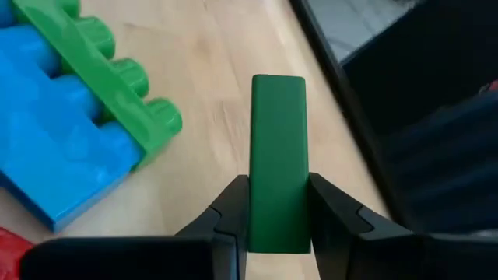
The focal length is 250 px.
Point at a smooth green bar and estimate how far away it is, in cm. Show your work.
Position in the image: (278, 173)
Opposite edges: (279, 76), (279, 252)
Span in pixels = 252 - 76 = 176 px
True span ~ 7.3 cm
Distance = focal length * true span / span in pixels = 250 * 7.3 / 176 = 10.4 cm
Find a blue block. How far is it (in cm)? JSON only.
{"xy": [68, 158], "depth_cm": 10.7}
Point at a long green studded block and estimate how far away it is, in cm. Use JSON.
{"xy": [80, 37], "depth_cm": 13.3}
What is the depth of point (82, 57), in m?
0.129
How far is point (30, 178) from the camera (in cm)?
9.7
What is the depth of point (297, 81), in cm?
11.5
